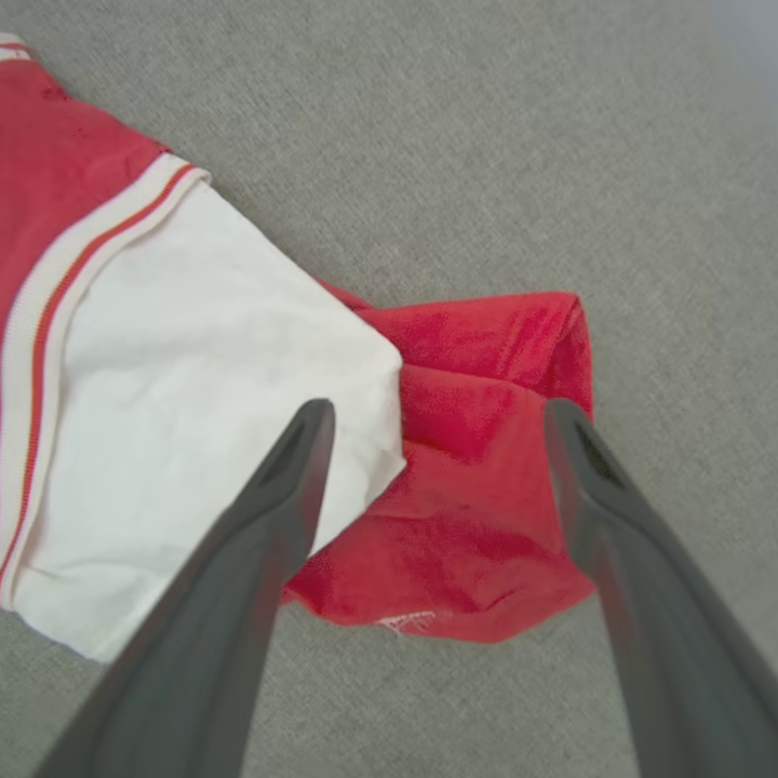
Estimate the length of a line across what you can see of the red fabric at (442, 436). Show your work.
Physical size ≈ 12.2 cm
Endpoints: (438, 635), (445, 303)
Size in the image = √((445 - 438)² + (635 - 303)²) = 332 px
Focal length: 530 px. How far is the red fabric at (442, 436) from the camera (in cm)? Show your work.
Distance = focal length × physical size / size in the image = 530 × 12.2 / 332 = 19.5 cm
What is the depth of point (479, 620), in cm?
19.3
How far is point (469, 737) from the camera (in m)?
0.208
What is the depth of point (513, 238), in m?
0.219
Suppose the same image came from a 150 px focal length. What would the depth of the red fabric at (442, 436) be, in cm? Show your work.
Distance = focal length × physical size / size in the image = 150 × 12.2 / 332 = 5.5 cm
